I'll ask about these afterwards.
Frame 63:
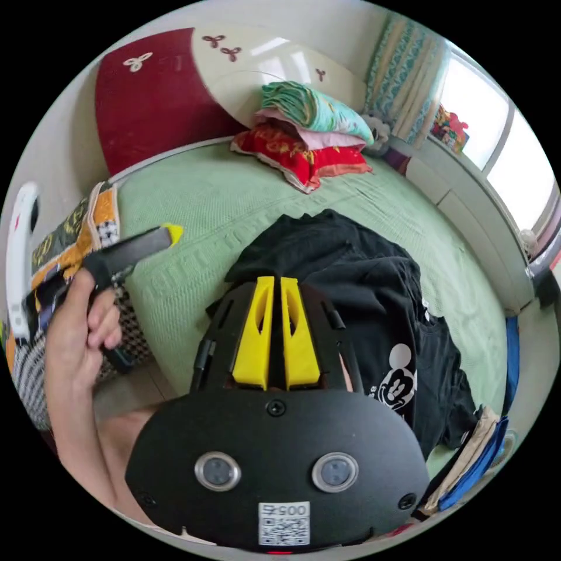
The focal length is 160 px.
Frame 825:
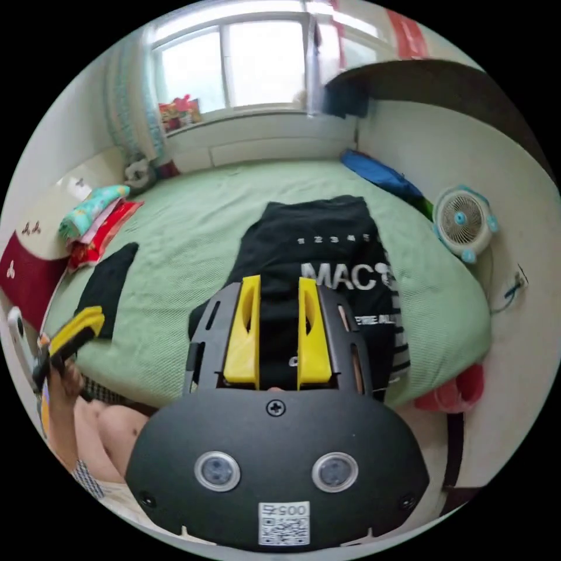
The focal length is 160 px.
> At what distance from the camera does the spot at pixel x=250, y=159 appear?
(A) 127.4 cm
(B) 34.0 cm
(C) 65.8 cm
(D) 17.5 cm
(A)
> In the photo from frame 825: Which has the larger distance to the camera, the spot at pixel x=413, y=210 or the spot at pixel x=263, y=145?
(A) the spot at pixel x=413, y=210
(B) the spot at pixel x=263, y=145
(B)
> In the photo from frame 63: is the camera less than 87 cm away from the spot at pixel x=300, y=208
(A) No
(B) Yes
(B)
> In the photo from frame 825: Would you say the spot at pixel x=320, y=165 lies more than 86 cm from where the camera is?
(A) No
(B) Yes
(B)
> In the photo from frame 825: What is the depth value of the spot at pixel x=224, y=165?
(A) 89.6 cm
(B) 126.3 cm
(B)
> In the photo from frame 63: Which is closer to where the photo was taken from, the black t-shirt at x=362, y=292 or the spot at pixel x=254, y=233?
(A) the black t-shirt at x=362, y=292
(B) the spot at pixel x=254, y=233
(A)
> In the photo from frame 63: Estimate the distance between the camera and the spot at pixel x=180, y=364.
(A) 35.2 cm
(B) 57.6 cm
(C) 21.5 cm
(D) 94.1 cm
(C)
